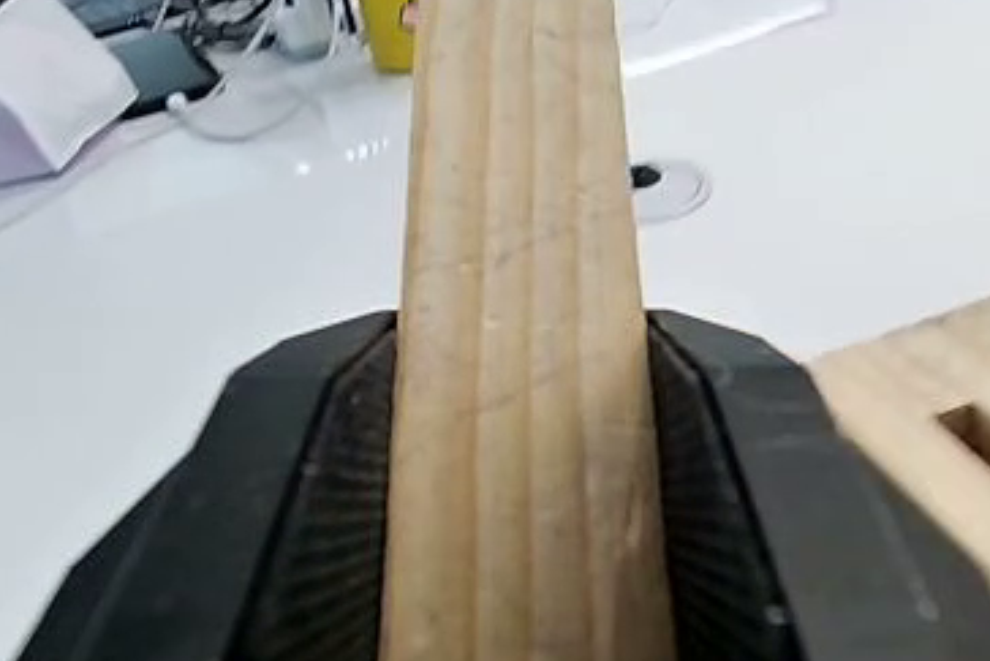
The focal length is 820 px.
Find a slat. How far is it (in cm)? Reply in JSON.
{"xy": [528, 656], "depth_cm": 7.5}
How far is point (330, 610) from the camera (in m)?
0.065
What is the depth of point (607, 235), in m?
0.101
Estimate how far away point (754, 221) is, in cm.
34.4
